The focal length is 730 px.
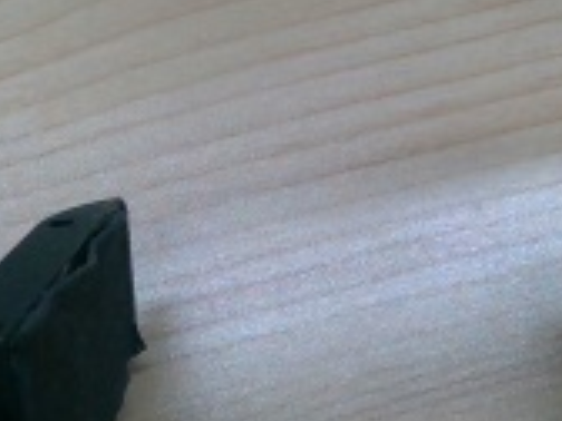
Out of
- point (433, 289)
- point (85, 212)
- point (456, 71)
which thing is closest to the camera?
point (85, 212)

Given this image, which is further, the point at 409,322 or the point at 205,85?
the point at 205,85

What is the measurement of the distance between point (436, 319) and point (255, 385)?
0.093 ft

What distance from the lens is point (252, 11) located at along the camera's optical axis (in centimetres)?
13.8

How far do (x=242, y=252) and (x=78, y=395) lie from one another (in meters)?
0.04

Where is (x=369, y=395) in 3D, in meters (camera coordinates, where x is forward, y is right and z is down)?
(0.102, 0.013, 0.026)

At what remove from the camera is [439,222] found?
0.12m

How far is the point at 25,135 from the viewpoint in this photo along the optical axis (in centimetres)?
12.5

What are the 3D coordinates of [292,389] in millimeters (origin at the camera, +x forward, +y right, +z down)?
(103, 2, 25)

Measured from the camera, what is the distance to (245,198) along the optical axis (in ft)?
0.39

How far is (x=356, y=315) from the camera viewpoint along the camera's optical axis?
0.11 m

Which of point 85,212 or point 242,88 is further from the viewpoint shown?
point 242,88

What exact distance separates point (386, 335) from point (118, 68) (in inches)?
2.67

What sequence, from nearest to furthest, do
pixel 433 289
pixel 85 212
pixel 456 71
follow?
pixel 85 212 → pixel 433 289 → pixel 456 71

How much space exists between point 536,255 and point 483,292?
1.1 centimetres

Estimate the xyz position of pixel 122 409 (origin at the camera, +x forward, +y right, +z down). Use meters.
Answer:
(0.102, -0.022, 0.028)

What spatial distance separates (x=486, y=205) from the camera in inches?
4.58

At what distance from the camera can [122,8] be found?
139 mm

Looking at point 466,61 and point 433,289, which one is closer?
point 433,289

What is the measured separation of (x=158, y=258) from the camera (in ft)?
0.37

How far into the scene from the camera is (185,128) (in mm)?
125

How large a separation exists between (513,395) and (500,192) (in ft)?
0.11
